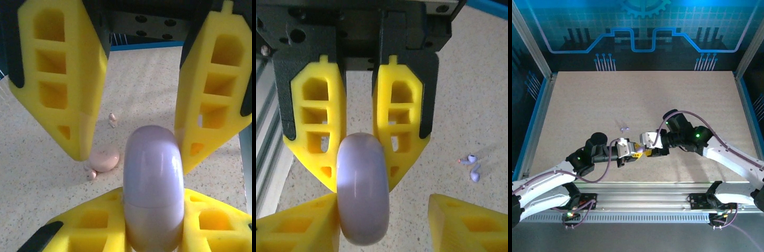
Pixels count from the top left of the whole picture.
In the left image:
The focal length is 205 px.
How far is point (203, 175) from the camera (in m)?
0.298
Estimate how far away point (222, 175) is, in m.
0.293
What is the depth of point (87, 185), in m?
0.318
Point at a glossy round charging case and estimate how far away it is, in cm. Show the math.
Pixel: (153, 184)
Edges: (123, 188), (184, 188)
Size in pixels = 184 - 123 = 61 px
Physical size ≈ 1.9 cm
Distance from the camera = focal length × physical size / size in pixels = 205 × 1.9 / 61 = 6.4 cm
